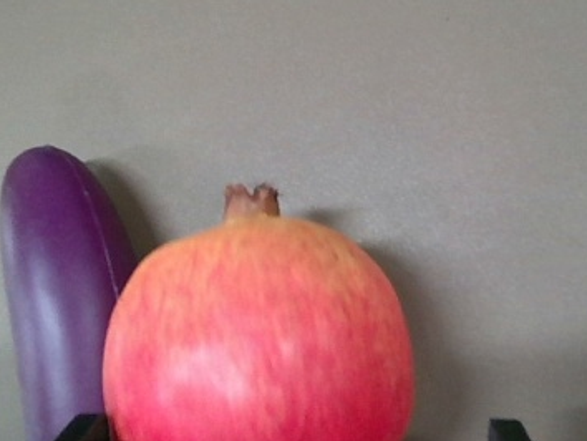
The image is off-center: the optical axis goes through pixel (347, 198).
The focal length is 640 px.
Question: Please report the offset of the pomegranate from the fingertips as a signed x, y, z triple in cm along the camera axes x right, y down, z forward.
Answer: (-0.7, -2.6, -2.8)

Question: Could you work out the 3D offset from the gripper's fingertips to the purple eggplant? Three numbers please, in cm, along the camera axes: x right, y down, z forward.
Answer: (-7.3, -4.3, 2.9)

